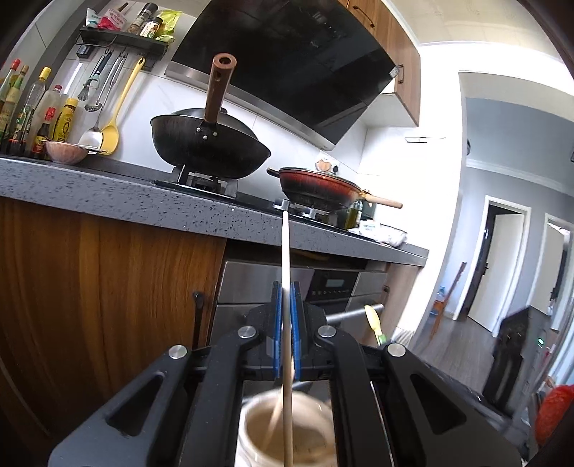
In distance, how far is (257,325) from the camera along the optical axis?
86 millimetres

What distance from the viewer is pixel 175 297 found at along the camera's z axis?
0.955 feet

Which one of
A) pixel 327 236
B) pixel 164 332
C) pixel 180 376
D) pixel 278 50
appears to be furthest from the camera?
pixel 278 50

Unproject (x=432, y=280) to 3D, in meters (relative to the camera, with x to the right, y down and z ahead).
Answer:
(0.756, 0.229, 0.926)

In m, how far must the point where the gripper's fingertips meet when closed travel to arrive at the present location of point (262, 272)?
0.25

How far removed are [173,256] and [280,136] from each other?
86.6cm

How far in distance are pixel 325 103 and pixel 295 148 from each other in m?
0.28

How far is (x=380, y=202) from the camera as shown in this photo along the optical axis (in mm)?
852

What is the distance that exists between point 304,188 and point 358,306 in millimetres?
427

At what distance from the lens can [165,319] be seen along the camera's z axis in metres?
0.29

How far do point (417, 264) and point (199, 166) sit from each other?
0.94m

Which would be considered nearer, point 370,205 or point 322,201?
point 322,201

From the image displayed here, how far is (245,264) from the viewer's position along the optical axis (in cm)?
35.3

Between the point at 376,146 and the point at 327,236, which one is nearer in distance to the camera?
the point at 327,236

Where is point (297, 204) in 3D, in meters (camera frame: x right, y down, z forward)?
(0.051, -0.116, 0.809)

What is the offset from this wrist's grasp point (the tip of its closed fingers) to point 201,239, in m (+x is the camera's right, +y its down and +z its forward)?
(-0.117, -0.029, 0.167)

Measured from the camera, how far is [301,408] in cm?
14.7

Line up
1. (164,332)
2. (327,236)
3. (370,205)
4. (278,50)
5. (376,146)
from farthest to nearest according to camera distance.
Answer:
(376,146) > (370,205) > (278,50) > (327,236) > (164,332)

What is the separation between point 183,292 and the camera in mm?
297

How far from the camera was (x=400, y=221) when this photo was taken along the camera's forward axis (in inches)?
43.73

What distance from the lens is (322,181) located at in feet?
2.31

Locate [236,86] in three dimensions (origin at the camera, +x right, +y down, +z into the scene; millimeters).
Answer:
(-186, -590, 714)

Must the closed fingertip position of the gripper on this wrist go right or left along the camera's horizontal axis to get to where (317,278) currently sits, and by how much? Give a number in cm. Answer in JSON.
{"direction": "right", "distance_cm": 7.3}

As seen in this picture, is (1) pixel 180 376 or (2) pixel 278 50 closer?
(1) pixel 180 376

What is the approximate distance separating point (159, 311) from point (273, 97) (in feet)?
2.90

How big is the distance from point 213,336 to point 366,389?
356mm

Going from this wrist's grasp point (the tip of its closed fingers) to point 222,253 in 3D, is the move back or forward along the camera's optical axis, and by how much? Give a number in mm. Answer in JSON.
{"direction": "forward", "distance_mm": 193}
